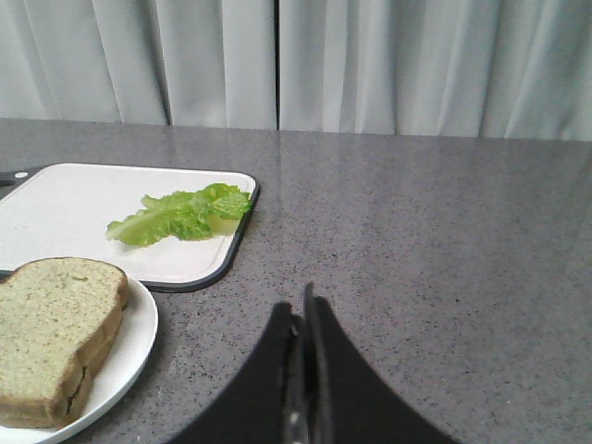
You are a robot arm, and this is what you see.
Distance from the fingertips to the bread at (x=62, y=304): 0.306m.
The lateral move that lines the hand up with the lettuce at (x=186, y=215) is 0.124m to the left.
Measured along the approach axis, the fingertips are short of the lettuce at (x=186, y=215) by 0.369m.
